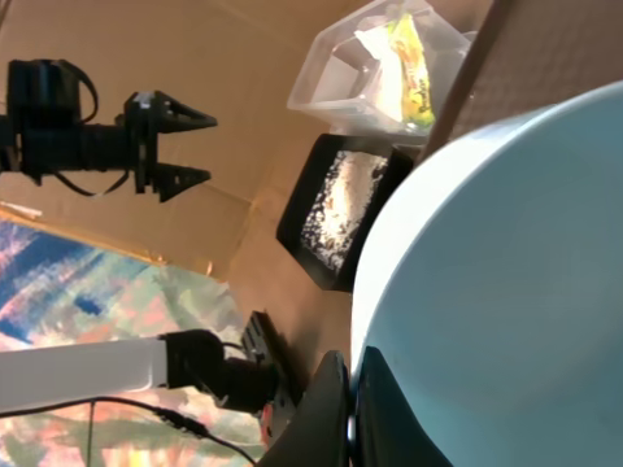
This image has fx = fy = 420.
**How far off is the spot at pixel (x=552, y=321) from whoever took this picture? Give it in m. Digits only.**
0.123

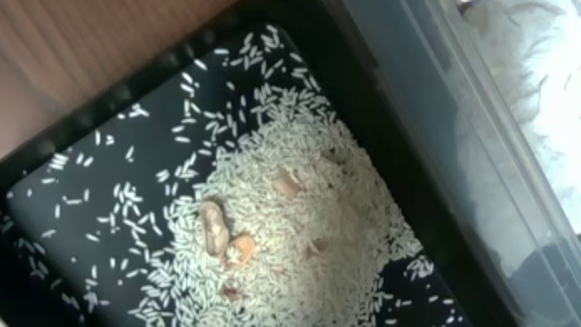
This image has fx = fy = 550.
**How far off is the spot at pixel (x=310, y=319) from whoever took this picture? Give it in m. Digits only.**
0.295

